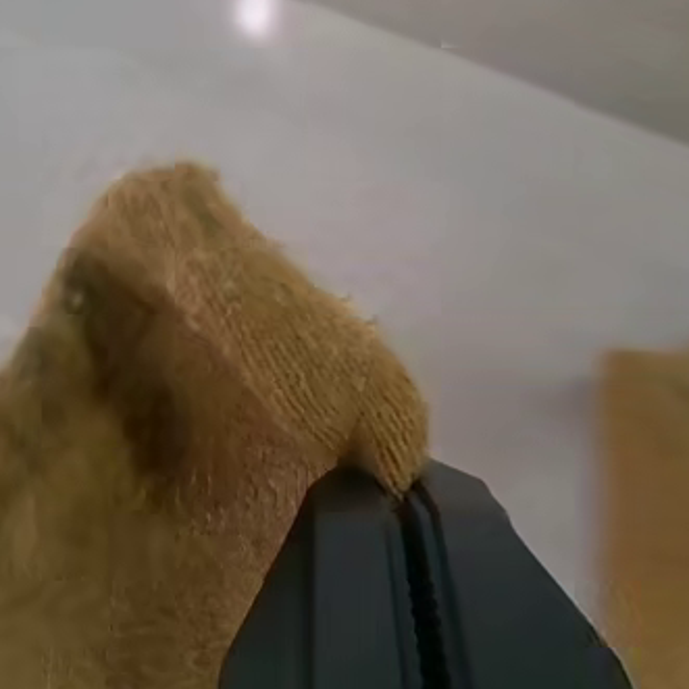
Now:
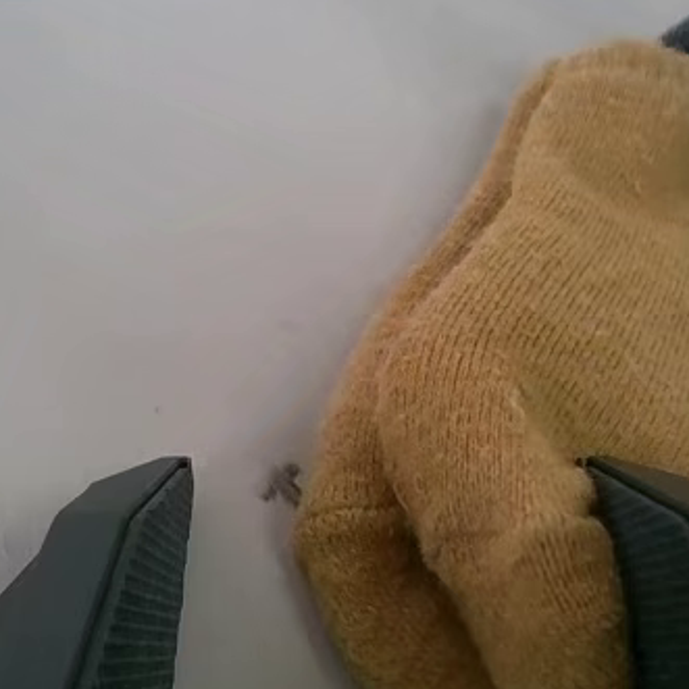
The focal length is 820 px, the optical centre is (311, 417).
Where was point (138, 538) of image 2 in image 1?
on the gripper
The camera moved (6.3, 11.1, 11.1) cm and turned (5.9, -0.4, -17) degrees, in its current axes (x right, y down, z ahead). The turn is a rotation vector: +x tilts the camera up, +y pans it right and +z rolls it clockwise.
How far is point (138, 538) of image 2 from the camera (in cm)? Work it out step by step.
In image 1: it moves with the camera, so can't triangulate
Estimated depth ≈ 8.1 cm
